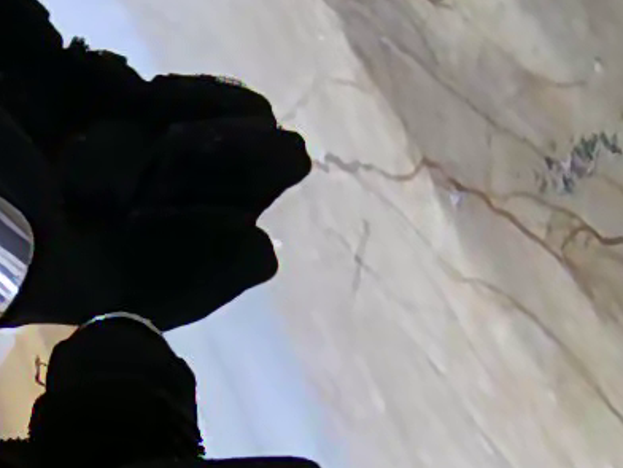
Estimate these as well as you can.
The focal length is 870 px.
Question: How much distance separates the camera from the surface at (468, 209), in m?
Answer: 0.260 m.

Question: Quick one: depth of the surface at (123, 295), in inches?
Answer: 6.1 in.

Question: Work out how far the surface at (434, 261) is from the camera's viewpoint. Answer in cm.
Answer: 29.5 cm.

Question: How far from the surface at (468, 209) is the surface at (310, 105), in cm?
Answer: 11.4 cm.

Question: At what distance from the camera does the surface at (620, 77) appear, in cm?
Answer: 18.3 cm.

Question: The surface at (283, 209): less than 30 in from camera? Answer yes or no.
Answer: Yes.

